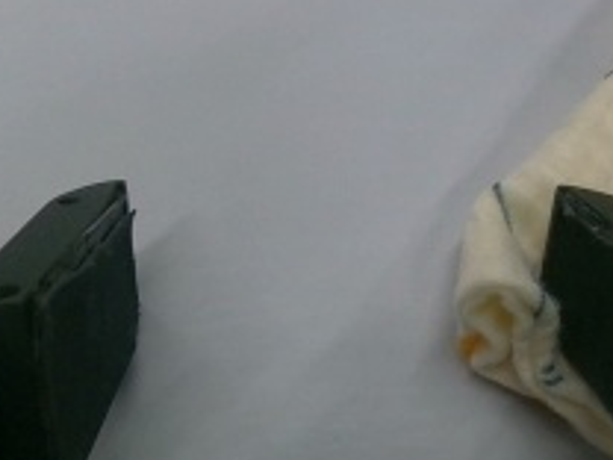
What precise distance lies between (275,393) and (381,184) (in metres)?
0.057

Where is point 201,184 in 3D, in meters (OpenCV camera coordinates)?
(-0.024, -0.011, 0.149)

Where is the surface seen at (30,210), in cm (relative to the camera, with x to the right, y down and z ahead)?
(-6.1, -0.4, 14.0)

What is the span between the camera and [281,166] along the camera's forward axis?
0.153 meters

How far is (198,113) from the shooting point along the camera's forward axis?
6.15 inches

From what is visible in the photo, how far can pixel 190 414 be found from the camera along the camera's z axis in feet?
0.416

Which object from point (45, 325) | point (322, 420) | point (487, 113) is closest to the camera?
point (45, 325)

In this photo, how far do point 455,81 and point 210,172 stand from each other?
71 millimetres

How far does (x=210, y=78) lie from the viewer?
0.528 ft

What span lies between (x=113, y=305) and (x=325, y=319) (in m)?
0.054

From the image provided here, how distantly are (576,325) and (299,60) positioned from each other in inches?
3.90

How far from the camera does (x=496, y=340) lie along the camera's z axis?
0.366 ft

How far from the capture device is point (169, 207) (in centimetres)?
14.5

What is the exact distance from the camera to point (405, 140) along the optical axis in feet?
0.529

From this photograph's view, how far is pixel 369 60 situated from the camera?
0.556 feet

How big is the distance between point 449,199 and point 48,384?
10.7cm

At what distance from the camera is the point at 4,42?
158mm

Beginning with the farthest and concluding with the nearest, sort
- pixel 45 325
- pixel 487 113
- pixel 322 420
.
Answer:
pixel 487 113 → pixel 322 420 → pixel 45 325

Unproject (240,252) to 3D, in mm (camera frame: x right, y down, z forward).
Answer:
(-15, 5, 143)

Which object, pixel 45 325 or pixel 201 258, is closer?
pixel 45 325

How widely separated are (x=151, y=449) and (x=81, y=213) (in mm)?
54

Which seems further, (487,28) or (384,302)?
(487,28)
